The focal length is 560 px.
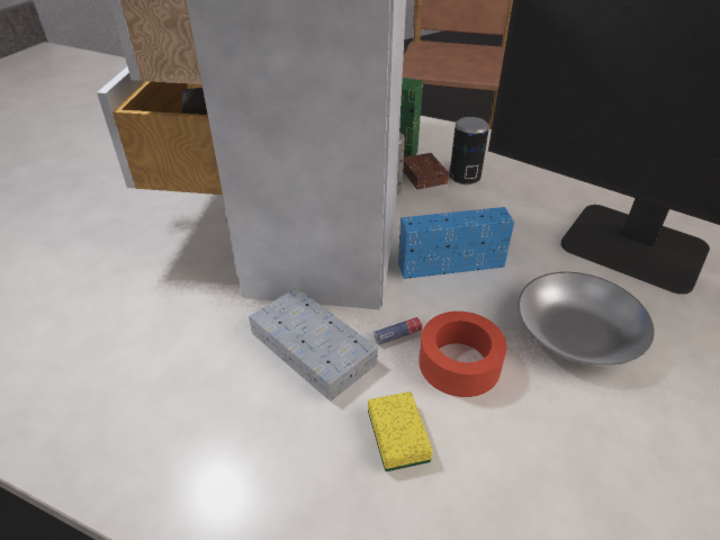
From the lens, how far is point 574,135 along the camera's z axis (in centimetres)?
94.5

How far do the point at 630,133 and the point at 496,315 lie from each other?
362 mm

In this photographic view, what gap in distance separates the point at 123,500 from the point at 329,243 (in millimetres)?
410

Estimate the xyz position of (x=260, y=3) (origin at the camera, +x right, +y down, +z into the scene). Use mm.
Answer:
(-107, -285, 598)

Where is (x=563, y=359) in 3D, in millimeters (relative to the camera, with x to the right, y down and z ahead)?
(290, 128, 799)

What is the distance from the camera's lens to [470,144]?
108.6 centimetres

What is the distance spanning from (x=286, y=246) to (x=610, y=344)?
0.49 m

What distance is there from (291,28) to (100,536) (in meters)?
0.59

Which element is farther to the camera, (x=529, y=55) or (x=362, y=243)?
(x=529, y=55)

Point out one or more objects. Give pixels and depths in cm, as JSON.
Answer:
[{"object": "monitor", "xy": [620, 122], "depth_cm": 88.8}, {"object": "battery", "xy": [397, 331], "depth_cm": 81.5}, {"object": "box", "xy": [314, 342], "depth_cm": 77.4}]

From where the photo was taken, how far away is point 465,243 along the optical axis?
2.955 ft

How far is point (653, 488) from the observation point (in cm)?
65.1

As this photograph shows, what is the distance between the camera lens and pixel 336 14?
595 millimetres

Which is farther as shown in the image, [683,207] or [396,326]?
[683,207]

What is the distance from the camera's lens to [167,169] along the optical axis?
782 millimetres

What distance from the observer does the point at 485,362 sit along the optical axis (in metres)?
0.73

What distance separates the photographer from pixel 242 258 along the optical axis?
84.0cm
